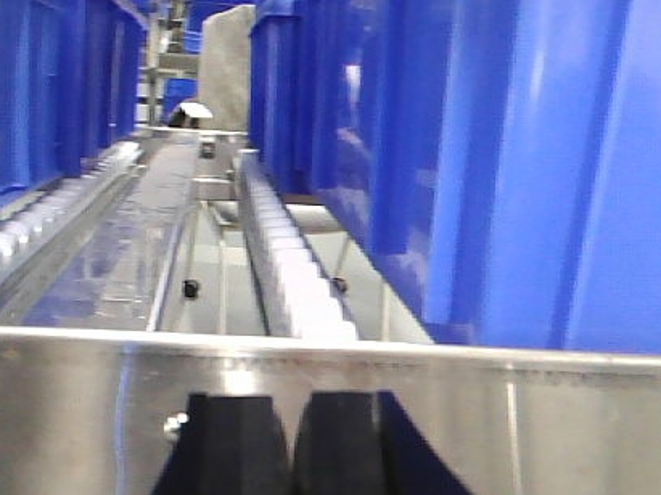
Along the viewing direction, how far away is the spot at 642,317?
27.5 cm, roughly.
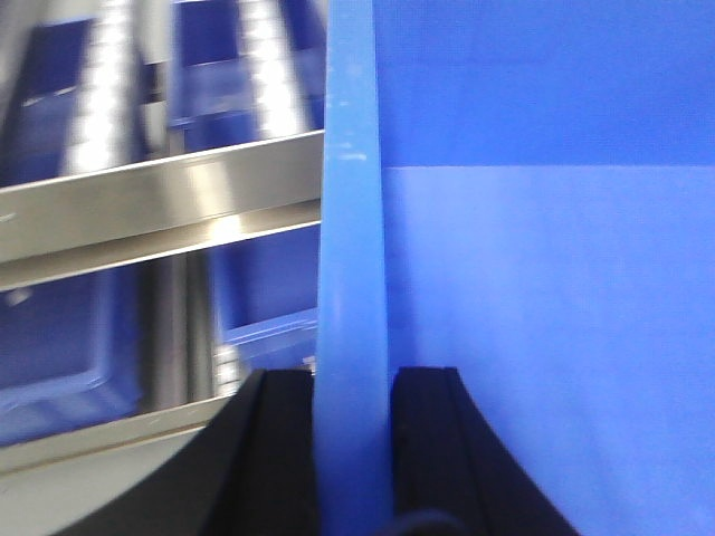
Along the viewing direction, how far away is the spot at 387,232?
31.3 cm, roughly.
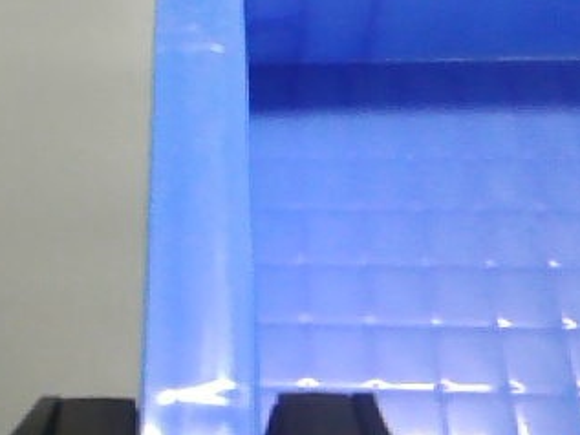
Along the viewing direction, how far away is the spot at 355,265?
31.7 cm, roughly.
